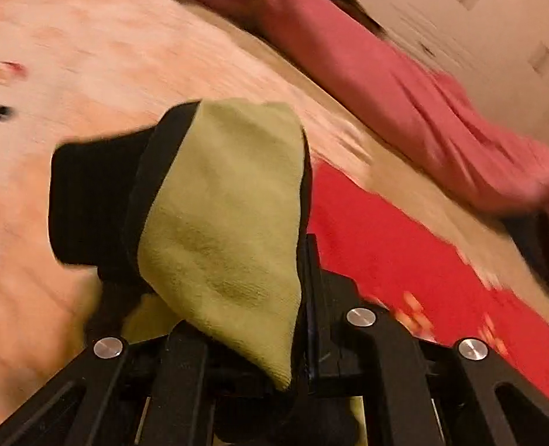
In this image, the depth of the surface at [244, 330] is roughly 7.5 centimetres.
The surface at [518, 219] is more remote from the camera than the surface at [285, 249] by 75.7 centimetres.
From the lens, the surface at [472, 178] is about 74.7 centimetres away.
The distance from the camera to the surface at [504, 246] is 77.2 centimetres.
